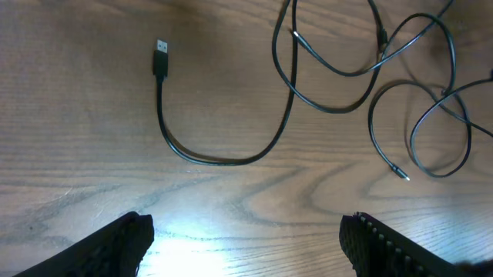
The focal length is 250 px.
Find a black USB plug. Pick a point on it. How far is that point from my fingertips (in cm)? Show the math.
Where the fingertips would meet: pixel (246, 227), depth ≈ 9.5 cm
Black USB plug: pixel (159, 58), depth ≈ 27.3 cm
Forward = object depth − fingertip depth = 27.3 − 9.5 = 17.8 cm
Right of the fingertips ≈ -9.6 cm
Down from the fingertips ≈ -12.2 cm
Total distance = √(forward² + right² + down²) = √(17.8² + (-9.6)² + (-12.2)²) = 23.6 cm
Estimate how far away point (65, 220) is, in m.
0.241
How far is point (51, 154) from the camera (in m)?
0.239
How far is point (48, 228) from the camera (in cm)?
23.6
